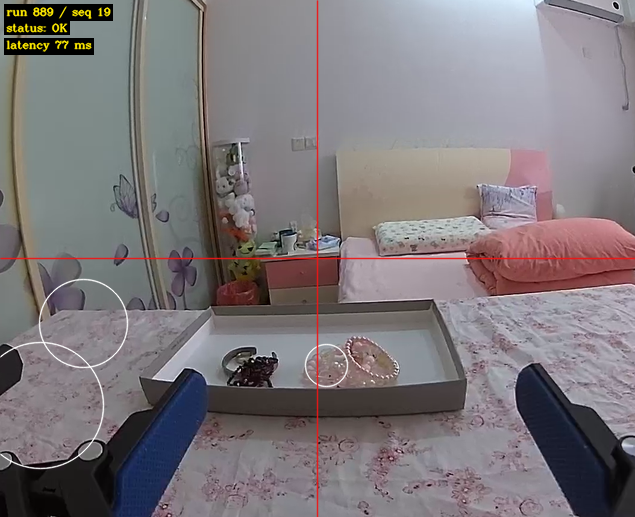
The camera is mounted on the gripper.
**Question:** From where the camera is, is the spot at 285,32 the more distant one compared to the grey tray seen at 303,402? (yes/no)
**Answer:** yes

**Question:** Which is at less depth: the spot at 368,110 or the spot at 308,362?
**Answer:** the spot at 308,362

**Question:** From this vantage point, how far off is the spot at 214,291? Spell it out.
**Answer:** two hundred forty-five centimetres

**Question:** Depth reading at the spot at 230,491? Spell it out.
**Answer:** twenty-three centimetres

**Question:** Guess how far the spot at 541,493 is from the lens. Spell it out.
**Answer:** eighteen centimetres

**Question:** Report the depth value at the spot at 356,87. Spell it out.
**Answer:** two hundred twenty-five centimetres

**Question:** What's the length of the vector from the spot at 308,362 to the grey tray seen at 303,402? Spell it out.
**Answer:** nine centimetres

